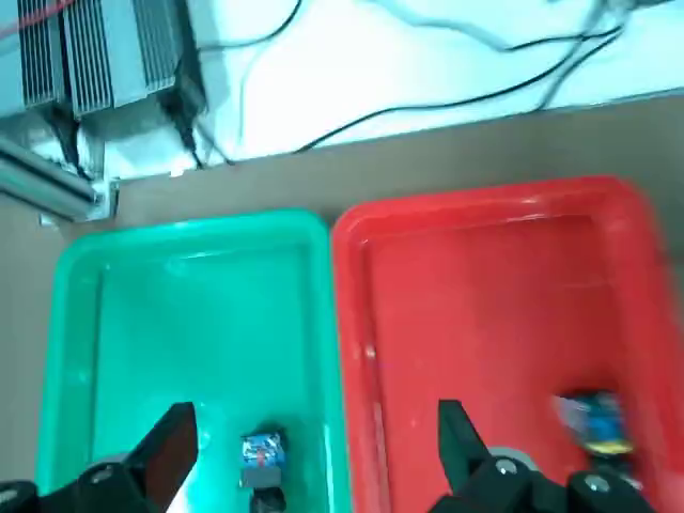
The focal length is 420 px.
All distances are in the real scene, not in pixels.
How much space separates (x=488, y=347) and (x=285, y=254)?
20.0 cm

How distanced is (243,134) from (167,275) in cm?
16.5

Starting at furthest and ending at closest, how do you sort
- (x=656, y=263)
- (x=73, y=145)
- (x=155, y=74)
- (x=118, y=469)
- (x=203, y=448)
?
(x=73, y=145) → (x=155, y=74) → (x=203, y=448) → (x=656, y=263) → (x=118, y=469)

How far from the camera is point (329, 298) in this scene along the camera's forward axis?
35.3cm

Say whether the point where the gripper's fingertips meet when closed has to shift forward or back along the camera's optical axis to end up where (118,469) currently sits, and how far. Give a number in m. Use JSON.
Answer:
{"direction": "back", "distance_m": 0.057}

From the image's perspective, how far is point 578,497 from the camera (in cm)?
8.8

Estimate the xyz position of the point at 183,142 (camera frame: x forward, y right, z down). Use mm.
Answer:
(417, -162, -117)

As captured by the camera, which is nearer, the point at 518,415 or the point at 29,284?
the point at 518,415

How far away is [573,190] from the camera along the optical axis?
347 mm

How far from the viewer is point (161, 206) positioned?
0.42 metres

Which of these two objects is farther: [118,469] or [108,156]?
[108,156]

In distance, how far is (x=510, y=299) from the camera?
0.36m

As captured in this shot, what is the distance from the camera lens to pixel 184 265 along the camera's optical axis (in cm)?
40.2

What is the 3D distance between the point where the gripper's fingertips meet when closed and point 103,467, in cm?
7.6

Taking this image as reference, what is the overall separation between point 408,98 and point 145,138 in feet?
0.93

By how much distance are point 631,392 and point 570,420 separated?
0.201 ft

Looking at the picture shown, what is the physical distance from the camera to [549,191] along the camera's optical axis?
1.148 ft

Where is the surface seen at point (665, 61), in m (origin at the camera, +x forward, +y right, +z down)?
(0.401, 0.314, -0.192)

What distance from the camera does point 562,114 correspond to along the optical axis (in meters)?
0.40

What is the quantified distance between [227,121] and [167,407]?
0.960ft

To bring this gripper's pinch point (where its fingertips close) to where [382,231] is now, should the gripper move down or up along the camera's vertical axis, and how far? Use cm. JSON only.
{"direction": "up", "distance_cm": 7.9}

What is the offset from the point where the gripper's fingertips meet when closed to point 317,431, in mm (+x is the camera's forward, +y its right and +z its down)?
(197, -13, 93)

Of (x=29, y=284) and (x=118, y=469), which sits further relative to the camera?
(x=29, y=284)

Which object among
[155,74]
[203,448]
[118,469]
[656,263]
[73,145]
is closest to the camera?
[118,469]

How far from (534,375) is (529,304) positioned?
6.0 cm

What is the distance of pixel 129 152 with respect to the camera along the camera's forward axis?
1.459 feet

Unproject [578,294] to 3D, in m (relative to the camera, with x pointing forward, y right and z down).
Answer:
(0.356, 0.204, 0.031)
